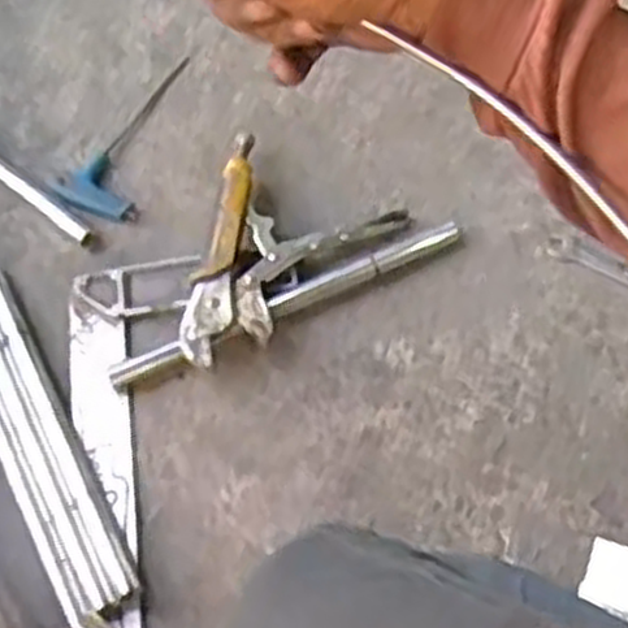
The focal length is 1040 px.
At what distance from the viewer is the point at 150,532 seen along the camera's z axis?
800 mm

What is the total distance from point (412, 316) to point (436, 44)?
0.465 meters

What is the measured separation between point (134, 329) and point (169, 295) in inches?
1.55

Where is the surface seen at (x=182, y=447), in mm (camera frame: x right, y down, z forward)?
(-99, 101, 820)

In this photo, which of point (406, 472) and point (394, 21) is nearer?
point (394, 21)

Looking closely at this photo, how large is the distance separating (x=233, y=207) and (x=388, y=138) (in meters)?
0.175

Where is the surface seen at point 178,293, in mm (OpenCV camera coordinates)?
(-110, -18, 874)

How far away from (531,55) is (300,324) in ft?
1.646

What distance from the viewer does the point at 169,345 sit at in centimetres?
84.1

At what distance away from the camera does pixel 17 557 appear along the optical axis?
797mm

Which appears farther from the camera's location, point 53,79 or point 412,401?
point 53,79

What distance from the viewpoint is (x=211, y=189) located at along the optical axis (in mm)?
932

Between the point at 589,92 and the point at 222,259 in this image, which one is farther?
the point at 222,259

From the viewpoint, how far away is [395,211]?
0.906 meters

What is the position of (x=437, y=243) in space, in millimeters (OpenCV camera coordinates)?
(105, -60, 870)

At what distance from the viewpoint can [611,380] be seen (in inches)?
32.56

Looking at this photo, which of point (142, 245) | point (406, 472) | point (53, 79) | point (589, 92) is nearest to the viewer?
point (589, 92)

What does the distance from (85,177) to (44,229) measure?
57 millimetres

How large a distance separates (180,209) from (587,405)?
39.5 centimetres

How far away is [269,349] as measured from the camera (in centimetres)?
86.0

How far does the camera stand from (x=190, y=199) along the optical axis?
93.7 centimetres

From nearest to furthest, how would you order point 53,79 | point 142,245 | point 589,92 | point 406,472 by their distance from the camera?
1. point 589,92
2. point 406,472
3. point 142,245
4. point 53,79

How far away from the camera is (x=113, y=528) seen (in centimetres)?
79.1
